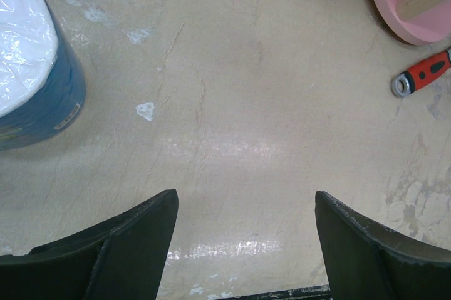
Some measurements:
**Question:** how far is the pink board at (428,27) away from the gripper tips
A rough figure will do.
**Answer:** 393 mm

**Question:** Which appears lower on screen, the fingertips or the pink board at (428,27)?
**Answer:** the fingertips

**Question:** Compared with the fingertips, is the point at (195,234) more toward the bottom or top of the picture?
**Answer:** bottom

